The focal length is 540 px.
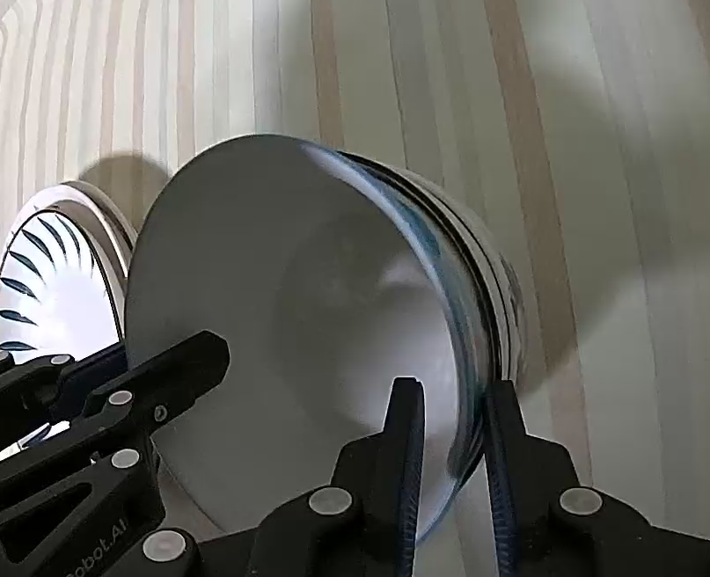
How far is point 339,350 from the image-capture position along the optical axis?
7.08 inches

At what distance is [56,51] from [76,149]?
110 mm

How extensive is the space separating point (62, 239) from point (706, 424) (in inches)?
13.36

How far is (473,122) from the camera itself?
7.87 inches

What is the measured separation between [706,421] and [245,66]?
0.861 feet

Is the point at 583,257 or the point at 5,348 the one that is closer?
the point at 583,257

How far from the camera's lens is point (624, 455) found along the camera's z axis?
174 millimetres

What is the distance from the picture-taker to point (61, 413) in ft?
0.478

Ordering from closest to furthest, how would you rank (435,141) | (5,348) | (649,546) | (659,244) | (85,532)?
(649,546), (85,532), (659,244), (435,141), (5,348)

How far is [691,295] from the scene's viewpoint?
161mm

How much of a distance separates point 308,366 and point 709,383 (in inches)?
5.51

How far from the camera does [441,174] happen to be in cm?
20.7

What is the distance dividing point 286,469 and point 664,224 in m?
0.153

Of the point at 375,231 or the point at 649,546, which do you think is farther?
the point at 375,231

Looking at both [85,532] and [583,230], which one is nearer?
[85,532]

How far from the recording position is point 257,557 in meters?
0.068

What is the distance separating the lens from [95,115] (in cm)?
32.9

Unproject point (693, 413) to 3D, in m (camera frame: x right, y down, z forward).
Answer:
(0.117, 0.047, 0.161)

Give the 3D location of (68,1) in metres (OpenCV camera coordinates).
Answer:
(-0.254, -0.231, 0.365)

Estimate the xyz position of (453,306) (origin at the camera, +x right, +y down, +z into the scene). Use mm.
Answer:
(19, 4, 104)

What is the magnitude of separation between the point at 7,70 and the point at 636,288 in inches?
21.80

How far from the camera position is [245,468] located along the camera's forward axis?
0.167m

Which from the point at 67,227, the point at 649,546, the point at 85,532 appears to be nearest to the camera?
the point at 649,546
